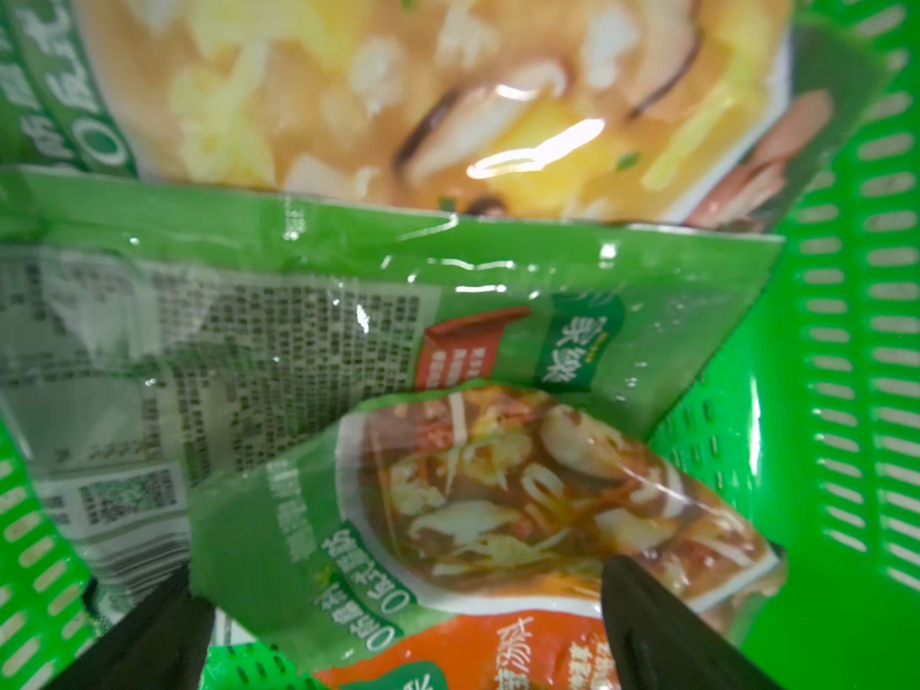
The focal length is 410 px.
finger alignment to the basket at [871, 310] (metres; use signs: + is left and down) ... [-0.117, -0.050]
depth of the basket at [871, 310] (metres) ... 0.102
